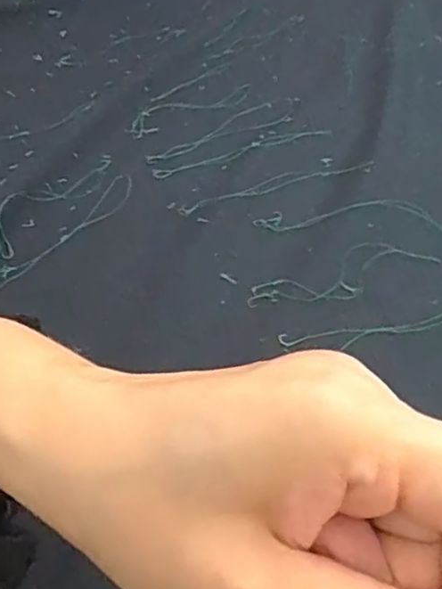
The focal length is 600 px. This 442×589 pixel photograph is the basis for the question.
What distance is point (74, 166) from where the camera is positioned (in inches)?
17.86

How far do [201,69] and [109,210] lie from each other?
0.215 m

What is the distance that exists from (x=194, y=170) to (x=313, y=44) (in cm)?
25.7

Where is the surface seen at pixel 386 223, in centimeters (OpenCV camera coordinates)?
(11.6, -5.1, 42.1)

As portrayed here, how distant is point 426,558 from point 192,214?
0.320 m

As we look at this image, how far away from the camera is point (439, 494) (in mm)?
130

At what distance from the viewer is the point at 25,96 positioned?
53.6cm

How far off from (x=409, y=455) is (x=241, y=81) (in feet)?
1.623

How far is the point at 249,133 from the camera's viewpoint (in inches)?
19.95

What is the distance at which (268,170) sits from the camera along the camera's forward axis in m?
0.472

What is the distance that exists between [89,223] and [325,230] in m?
0.168

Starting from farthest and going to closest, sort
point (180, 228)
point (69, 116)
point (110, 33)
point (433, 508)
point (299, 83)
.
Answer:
point (110, 33) → point (299, 83) → point (69, 116) → point (180, 228) → point (433, 508)

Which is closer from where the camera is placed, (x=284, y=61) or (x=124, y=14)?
(x=284, y=61)

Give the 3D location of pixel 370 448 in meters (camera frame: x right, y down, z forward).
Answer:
(0.031, 0.032, 0.129)

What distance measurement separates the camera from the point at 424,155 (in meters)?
0.484

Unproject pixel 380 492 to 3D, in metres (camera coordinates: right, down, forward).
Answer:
(0.033, 0.041, 0.131)

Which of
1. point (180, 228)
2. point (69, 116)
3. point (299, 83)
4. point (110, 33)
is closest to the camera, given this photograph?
point (180, 228)

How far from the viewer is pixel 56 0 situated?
681 millimetres

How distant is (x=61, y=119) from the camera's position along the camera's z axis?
0.508 metres

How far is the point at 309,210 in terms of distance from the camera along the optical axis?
432 mm

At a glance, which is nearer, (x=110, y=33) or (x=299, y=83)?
(x=299, y=83)

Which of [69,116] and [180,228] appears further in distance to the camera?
[69,116]

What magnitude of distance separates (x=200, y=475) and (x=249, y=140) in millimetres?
402
